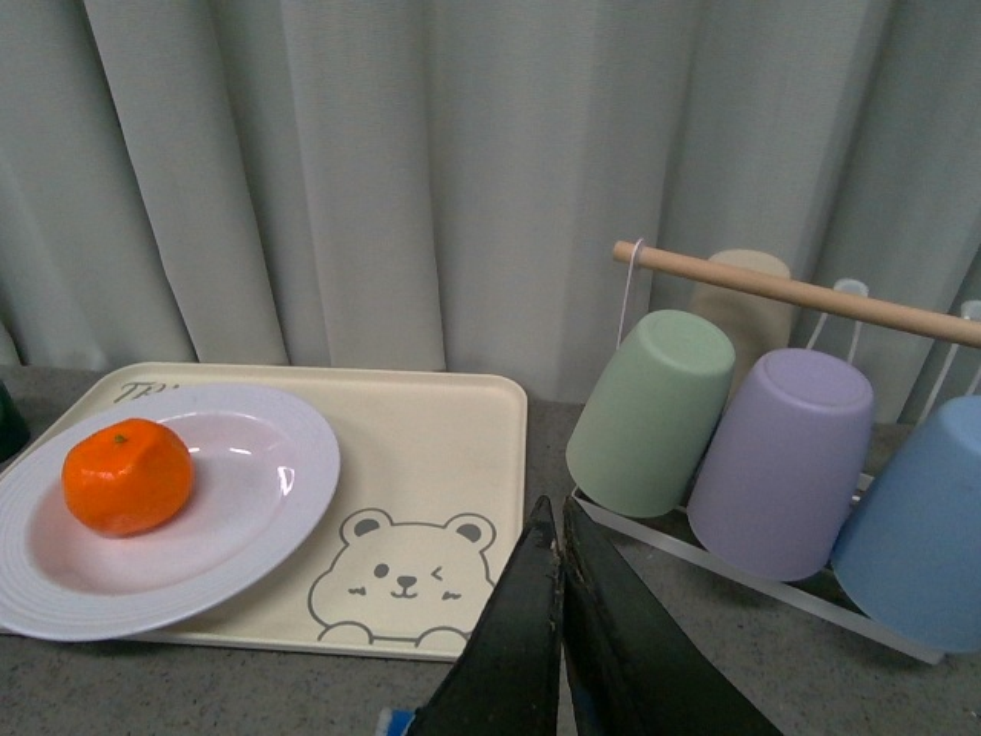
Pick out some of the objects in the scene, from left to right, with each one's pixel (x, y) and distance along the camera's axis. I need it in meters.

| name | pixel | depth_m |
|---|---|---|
| dark green object | [14, 431] | 0.488 |
| orange fruit | [131, 476] | 0.379 |
| white plate | [267, 463] | 0.463 |
| beige bear tray | [419, 528] | 0.420 |
| gray curtain | [433, 184] | 0.471 |
| green cup | [636, 445] | 0.334 |
| beige cup | [754, 325] | 0.392 |
| purple cup | [773, 491] | 0.296 |
| cup drying rack | [820, 595] | 0.376 |
| blue cup | [908, 554] | 0.280 |

